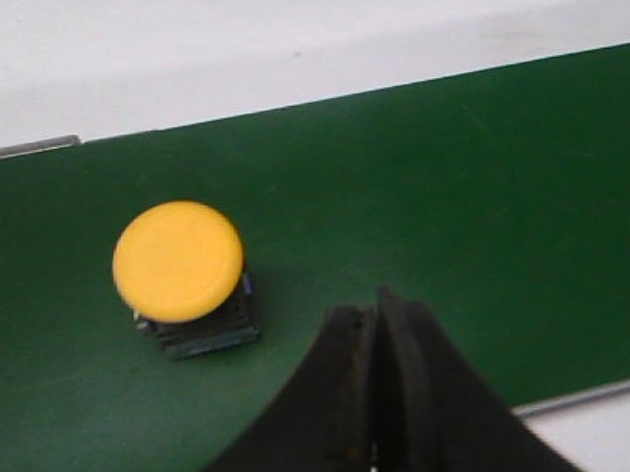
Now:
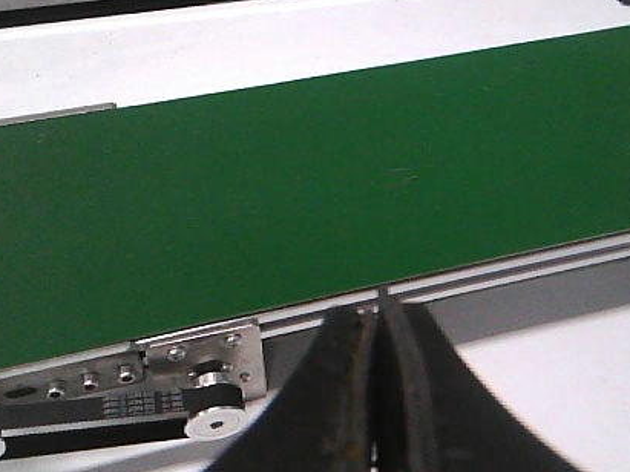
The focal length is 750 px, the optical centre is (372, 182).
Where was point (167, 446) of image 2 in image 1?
out of view
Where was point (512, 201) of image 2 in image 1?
[581, 309]
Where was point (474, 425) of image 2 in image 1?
on the gripper
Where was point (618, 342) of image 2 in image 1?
out of view
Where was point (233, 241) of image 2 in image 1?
[239, 365]
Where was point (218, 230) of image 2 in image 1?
[219, 347]
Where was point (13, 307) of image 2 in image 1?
out of view
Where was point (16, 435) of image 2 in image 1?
out of view
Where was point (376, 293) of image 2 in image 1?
hidden
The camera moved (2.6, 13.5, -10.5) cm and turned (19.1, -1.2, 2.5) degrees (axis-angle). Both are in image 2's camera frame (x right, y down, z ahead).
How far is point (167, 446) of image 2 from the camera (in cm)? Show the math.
In image 1: out of view, so can't triangulate
Estimated depth: about 35.9 cm
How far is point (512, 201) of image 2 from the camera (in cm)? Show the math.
In image 1: (581, 309)
Lens distortion: small
Corrected for the turn = (581, 309) rotated by (-19.1, 1.2, -2.5) degrees = (637, 583)
Disparity in y = 583 - 201 = 382 px
Pixels from centre = 583 - 182 = 401 px
Depth = (focal length * move down - pixels from centre * move ahead) / disparity = (750 * 13.5 - 401 * (-10.5)) / 382 = (10125 - (-4210.5)) / 382 = 14335.5 / 382 = 37.5 cm
